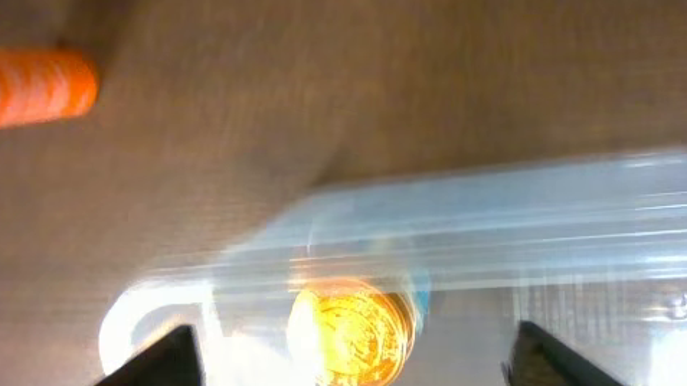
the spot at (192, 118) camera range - 0.201 m
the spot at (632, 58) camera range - 0.153 m
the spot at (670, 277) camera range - 0.170 m
